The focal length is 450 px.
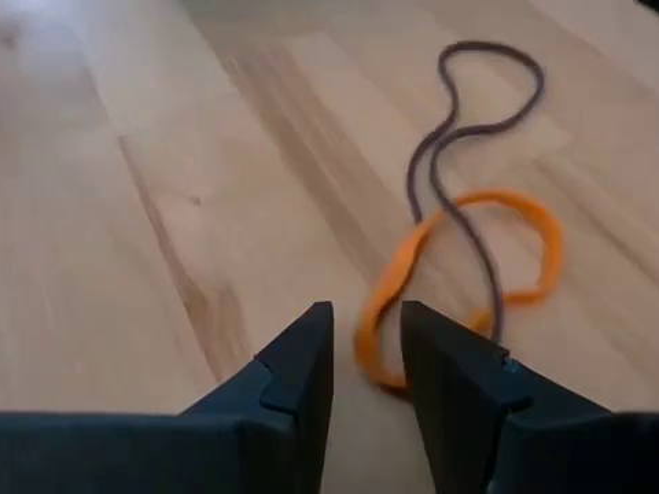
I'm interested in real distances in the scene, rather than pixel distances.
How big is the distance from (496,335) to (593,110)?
0.102 meters

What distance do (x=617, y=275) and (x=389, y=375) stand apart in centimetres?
7.3

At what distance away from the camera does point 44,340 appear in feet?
0.377

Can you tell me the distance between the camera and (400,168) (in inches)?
5.78

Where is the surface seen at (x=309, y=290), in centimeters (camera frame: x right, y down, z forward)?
(-0.5, 1.2, 12.3)

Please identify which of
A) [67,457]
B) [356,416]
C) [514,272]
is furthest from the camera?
[514,272]

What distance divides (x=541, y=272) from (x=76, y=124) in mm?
162

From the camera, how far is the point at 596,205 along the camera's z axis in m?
0.139

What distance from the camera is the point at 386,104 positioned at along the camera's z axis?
0.163 meters

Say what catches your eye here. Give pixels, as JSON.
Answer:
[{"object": "orange rubber band", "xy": [555, 247]}, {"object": "dark band", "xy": [490, 50]}]

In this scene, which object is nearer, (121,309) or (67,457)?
(67,457)

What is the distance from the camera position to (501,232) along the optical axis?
5.22 inches

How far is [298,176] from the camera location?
0.145m

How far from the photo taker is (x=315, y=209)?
13.8 centimetres

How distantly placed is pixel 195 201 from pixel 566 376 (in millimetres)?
115

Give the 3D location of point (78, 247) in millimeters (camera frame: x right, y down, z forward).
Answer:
(-74, 0, 130)

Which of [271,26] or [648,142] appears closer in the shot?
[648,142]

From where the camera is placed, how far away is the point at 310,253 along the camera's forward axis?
0.423 ft
